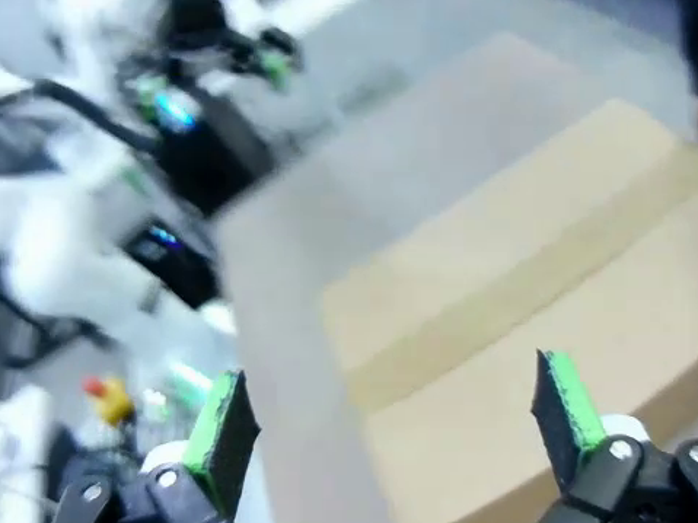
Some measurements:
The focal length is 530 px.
With point (618, 226) set to zero depth, point (212, 213) sits at 152 centimeters.
The depth of point (611, 321) is 33 centimeters.
The depth of point (602, 13) is 220 centimeters.
Point (459, 93) appears at a camera distance of 77 centimeters.
Point (395, 75) sits 266 centimeters from the camera.
